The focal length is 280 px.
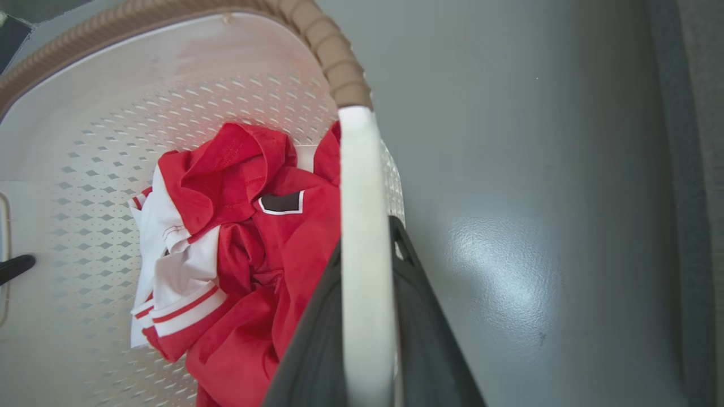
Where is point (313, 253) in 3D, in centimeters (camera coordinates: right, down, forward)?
(-2.7, 2.8, 15.4)

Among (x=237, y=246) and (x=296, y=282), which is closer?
(x=296, y=282)

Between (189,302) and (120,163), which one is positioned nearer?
(189,302)

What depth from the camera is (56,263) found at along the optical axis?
7.87 inches

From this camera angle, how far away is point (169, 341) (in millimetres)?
164

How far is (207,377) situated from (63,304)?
0.146 meters

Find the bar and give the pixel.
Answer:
[365, 255]

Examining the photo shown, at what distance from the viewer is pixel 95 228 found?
0.216 meters

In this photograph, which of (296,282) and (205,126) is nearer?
(296,282)

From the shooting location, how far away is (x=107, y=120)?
0.189 m

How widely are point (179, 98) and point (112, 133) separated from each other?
6.4 cm

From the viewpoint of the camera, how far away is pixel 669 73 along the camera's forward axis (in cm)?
16.8

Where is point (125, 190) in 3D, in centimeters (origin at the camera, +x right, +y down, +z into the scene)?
(-19.5, -1.0, 22.3)

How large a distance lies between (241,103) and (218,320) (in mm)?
142

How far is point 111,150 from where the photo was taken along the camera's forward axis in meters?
0.205

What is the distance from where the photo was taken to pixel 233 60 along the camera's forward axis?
0.514ft

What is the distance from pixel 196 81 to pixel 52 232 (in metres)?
0.164

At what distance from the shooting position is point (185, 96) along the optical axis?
18.4 cm
